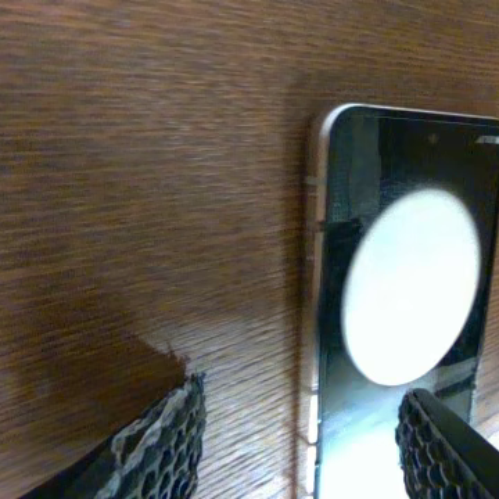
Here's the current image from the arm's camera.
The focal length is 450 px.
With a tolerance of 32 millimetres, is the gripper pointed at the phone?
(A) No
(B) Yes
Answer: A
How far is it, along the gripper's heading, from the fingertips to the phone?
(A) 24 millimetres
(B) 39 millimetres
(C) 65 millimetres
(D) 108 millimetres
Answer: B
